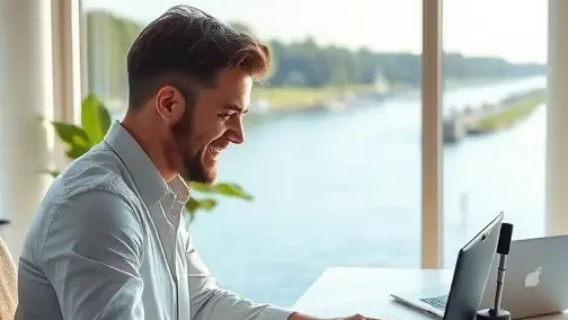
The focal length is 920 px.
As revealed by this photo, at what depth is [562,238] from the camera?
206 centimetres

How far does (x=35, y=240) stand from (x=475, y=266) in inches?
30.3

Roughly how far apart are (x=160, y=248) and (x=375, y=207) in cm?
235

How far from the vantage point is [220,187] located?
150 inches

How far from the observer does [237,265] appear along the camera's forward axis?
4.17 meters

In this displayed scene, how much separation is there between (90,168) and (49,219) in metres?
0.13

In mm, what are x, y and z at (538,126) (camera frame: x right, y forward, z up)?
(1087, 3871, 143)

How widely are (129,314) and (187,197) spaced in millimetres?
431

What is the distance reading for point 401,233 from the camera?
4.03 metres

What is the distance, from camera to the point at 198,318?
83.2 inches

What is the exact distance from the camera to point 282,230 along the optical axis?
13.6ft

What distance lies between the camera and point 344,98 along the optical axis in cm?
405

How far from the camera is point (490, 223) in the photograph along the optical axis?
1629 mm

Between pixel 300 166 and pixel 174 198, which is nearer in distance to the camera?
pixel 174 198

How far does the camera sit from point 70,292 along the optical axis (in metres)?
1.54

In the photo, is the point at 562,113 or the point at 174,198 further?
the point at 562,113

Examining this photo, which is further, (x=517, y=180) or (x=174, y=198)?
(x=517, y=180)

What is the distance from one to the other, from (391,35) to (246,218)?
104 centimetres

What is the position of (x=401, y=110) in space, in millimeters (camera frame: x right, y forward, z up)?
(512, 3967, 213)

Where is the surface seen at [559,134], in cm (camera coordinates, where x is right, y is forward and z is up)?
(114, 375, 11)

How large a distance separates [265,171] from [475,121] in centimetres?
96
